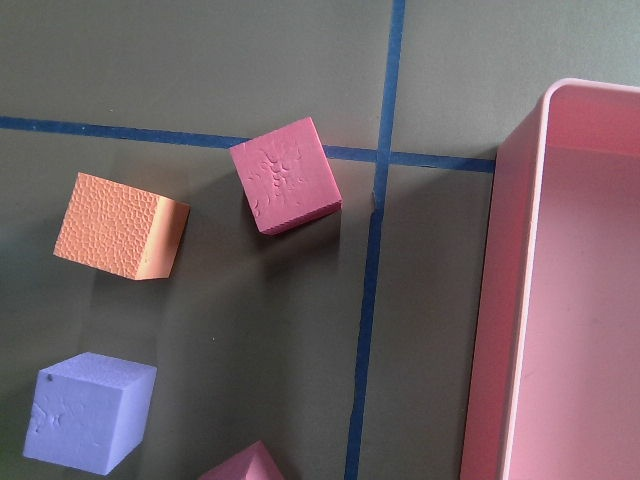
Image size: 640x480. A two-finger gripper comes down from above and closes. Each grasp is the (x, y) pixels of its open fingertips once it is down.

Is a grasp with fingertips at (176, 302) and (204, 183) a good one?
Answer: No

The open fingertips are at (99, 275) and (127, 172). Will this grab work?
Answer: Yes

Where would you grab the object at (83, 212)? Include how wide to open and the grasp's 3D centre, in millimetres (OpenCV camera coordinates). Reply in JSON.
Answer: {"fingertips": [[113, 287], [141, 169]], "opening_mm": 90, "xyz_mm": [-144, -8, 342]}

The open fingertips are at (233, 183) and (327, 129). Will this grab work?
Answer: Yes

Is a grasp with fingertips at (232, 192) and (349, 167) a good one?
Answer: Yes

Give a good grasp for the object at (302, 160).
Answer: [[239, 201], [342, 161]]

